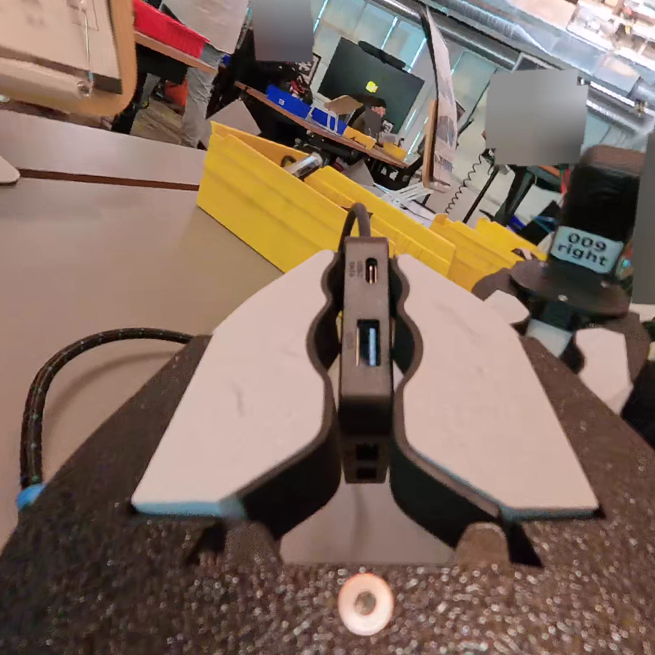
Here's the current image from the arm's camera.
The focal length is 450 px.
The distance from the camera to the surface at (127, 81) comes out to 41.7 cm.
The estimated depth of the switch near (364, 375) from the camera is 10.6 cm.
The surface at (581, 341) sits 23.7 cm from the camera.
The distance of the surface at (127, 81) from the switch near (364, 375) is about 43.5 cm.
From the surface at (192, 236) to the surface at (581, 341) it is 39.3 cm.
Between the surface at (195, 79) and the surface at (211, 650), the greater distance from the camera belongs to the surface at (195, 79).
